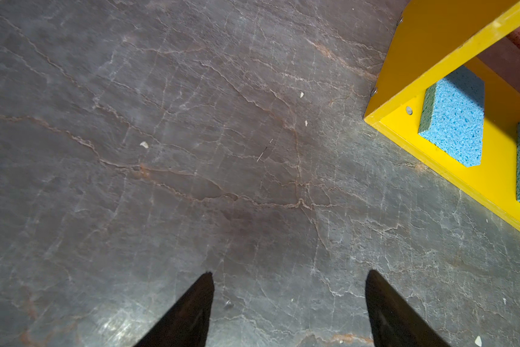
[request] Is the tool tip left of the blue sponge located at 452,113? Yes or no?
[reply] Yes
